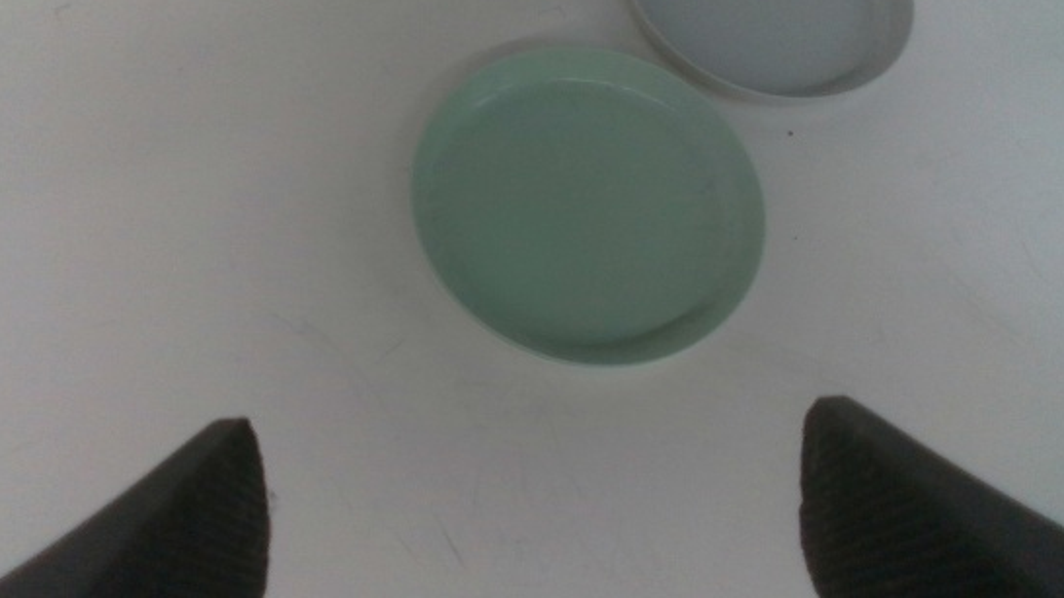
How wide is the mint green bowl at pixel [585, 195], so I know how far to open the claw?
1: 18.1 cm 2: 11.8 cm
1
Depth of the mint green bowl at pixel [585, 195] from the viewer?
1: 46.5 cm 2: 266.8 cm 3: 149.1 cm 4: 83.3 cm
1
